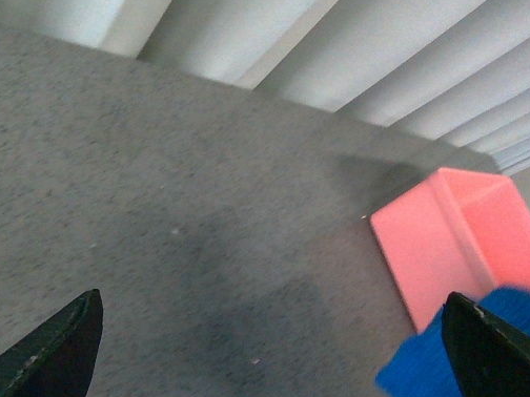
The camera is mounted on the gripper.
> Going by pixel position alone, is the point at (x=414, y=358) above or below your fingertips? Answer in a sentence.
The point at (x=414, y=358) appears below the fingertips in the photo.
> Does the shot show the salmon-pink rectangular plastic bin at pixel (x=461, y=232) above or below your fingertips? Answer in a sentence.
In the shot, the salmon-pink rectangular plastic bin at pixel (x=461, y=232) is above the fingertips.
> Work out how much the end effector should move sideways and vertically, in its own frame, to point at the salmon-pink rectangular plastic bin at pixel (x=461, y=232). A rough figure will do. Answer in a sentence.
Shift 0.23m right and 0.16m down.
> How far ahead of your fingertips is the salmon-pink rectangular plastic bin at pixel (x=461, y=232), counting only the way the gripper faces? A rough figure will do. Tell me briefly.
0.29m along the approach axis.
